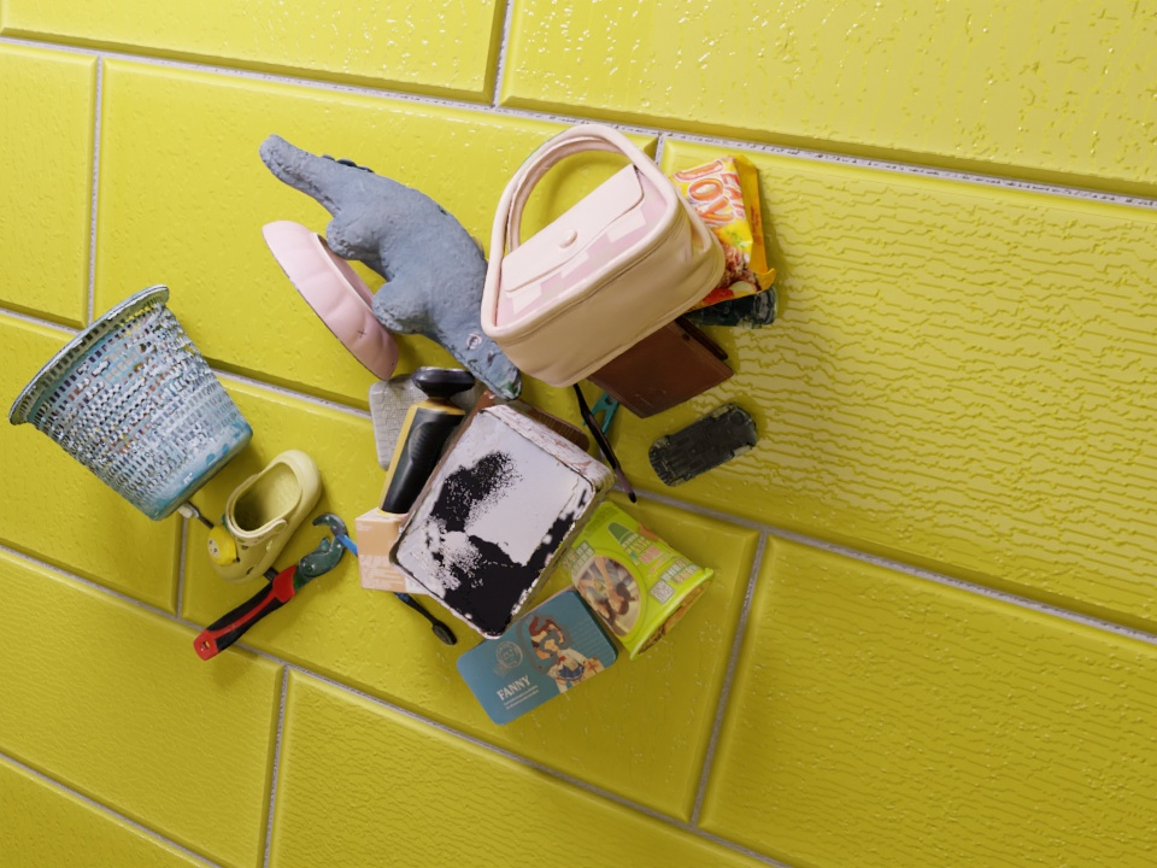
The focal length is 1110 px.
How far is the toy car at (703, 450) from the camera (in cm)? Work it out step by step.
Edge pixels: (653, 470), (753, 419)
Physical span across the view ≈ 10.2 cm
Span in pixels = √((753 − 653)² + (470 − 419)²) = 112 px
Distance from the camera = focal length × physical span / span in pixels = 1110 × 10.2 / 112 = 101.1 cm
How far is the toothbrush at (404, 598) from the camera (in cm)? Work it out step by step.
Edge pixels: (323, 516), (456, 642)
Physical span across the view ≈ 20.2 cm
Span in pixels = √((456 − 323)² + (642 − 516)²) = 183 px
Distance from the camera = focal length × physical span / span in pixels = 1110 × 20.2 / 183 = 122.5 cm
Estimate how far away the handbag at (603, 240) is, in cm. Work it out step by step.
Edge pixels: (487, 335), (675, 183)
Physical span across the view ≈ 20.9 cm
Span in pixels = √((675 − 487)² + (335 − 183)²) = 242 px
Distance from the camera = focal length × physical span / span in pixels = 1110 × 20.9 / 242 = 95.9 cm
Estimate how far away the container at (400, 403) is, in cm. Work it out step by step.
Edge pixels: (376, 454), (475, 381)
Physical span across the view ≈ 12.4 cm
Span in pixels = √((475 − 376)² + (454 − 381)²) = 123 px
Distance from the camera = focal length × physical span / span in pixels = 1110 × 12.4 / 123 = 111.9 cm
